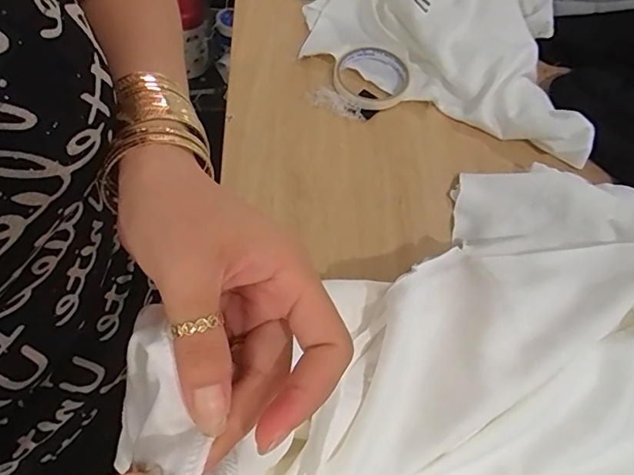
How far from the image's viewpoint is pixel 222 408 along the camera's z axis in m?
0.170

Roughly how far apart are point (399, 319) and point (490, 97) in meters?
0.314

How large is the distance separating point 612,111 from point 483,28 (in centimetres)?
16.7

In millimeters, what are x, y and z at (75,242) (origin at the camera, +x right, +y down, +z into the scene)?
(-149, 3, 287)

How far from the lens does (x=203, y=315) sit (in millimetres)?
167

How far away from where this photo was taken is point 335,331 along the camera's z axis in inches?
7.10

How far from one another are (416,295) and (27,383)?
25.8cm

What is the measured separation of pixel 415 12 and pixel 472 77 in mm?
98

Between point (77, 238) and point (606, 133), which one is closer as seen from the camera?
point (77, 238)

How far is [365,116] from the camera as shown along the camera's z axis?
52.8 cm

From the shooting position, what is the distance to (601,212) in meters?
0.466

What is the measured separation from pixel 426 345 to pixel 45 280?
0.813 feet

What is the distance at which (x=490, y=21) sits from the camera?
54.8 centimetres

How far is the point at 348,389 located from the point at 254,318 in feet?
0.471

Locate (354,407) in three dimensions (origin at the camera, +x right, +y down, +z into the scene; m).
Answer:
(0.023, 0.106, 0.307)

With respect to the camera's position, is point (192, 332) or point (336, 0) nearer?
point (192, 332)

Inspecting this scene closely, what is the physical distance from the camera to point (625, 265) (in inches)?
15.95

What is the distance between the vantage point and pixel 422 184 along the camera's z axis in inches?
19.66

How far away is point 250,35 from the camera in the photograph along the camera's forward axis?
0.567 metres

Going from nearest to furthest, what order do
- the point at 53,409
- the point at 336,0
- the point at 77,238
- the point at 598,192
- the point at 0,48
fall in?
the point at 0,48
the point at 77,238
the point at 53,409
the point at 598,192
the point at 336,0

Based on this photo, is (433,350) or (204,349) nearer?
(204,349)

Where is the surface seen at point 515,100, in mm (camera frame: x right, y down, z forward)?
(218, -152, 528)

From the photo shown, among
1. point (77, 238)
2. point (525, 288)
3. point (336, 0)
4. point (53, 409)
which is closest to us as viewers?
point (77, 238)
